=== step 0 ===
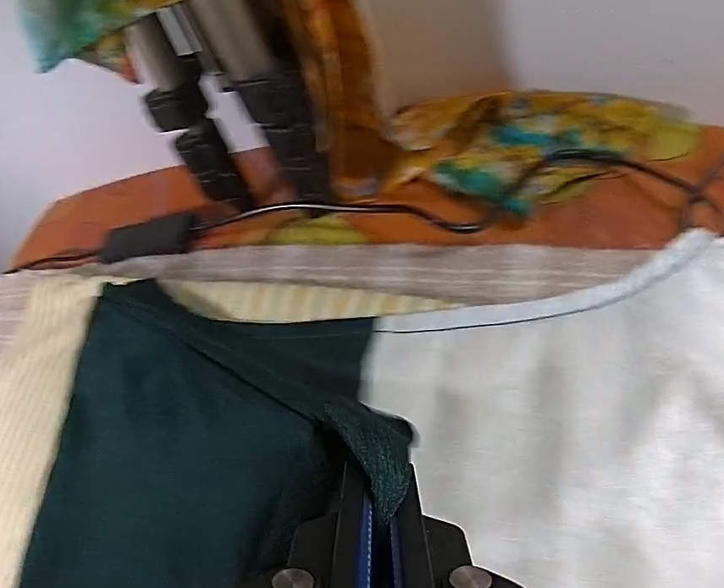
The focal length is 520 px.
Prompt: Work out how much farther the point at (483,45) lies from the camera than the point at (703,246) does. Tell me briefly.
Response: By about 5.8 centimeters.

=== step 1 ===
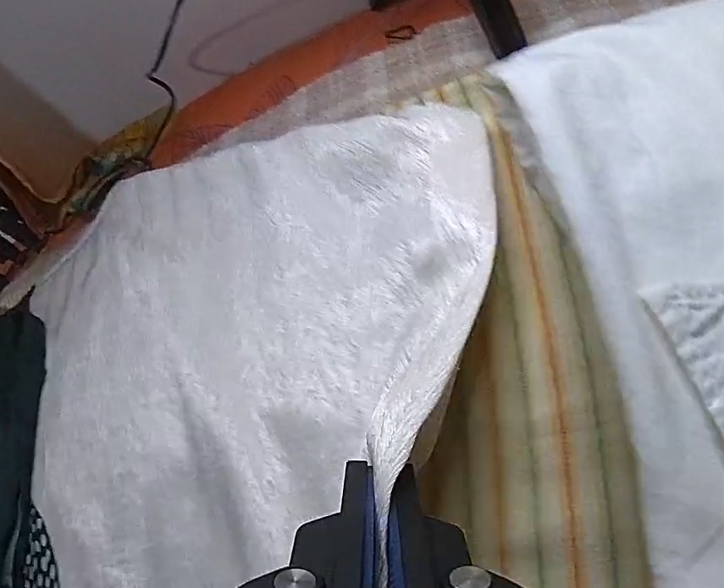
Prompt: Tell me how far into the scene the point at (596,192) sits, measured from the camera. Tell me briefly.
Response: Close to 10.5 centimeters.

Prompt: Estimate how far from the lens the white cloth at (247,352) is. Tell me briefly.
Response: 18.2 centimeters, roughly.

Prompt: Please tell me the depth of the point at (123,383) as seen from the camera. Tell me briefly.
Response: Approximately 21.9 centimeters.

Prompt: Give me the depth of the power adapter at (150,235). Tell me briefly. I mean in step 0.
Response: 26.8 centimeters from the camera.

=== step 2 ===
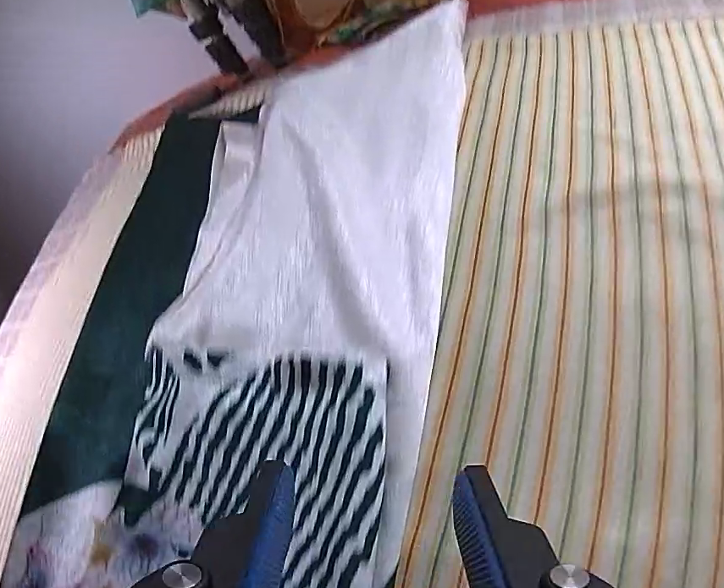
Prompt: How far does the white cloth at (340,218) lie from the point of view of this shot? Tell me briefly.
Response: About 24.2 centimeters.

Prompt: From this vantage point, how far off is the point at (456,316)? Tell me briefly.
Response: Roughly 17.8 centimeters from the viewpoint.

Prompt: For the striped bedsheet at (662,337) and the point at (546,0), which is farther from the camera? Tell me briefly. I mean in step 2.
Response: The point at (546,0), I'd say.

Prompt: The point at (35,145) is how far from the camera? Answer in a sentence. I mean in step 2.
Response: I'd estimate 71.9 centimeters.

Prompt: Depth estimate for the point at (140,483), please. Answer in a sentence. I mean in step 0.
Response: It's 16.6 centimeters away.

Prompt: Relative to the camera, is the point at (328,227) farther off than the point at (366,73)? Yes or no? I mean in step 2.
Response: no

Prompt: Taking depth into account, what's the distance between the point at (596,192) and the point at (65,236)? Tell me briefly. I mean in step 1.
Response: Just about 38.5 centimeters.

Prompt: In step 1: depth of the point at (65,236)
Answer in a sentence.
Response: Its depth is about 36.2 centimeters.

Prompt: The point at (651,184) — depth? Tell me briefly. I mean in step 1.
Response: Maybe 9.3 centimeters.

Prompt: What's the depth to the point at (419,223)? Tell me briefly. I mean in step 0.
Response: Looks like 20.8 centimeters.

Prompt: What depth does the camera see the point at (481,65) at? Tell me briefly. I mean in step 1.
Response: Maybe 19.7 centimeters.

